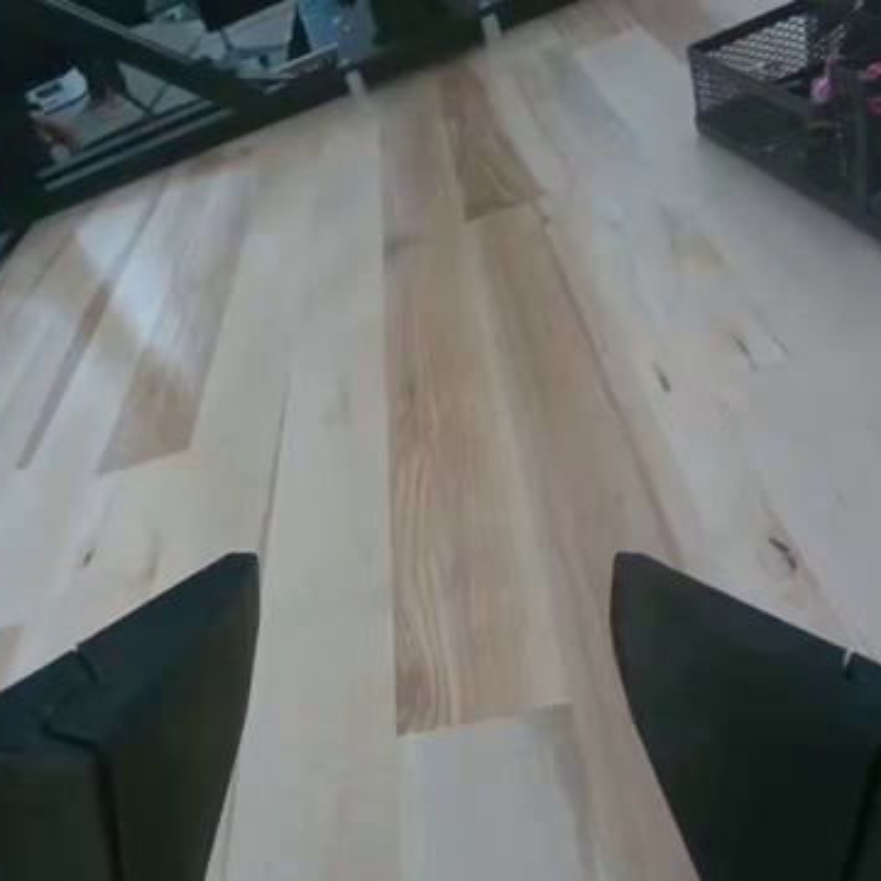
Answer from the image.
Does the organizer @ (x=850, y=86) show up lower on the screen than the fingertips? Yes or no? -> no
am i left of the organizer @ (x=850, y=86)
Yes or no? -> yes
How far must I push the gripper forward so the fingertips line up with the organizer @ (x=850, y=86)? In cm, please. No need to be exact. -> 19 cm
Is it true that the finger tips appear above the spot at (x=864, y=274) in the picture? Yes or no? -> no
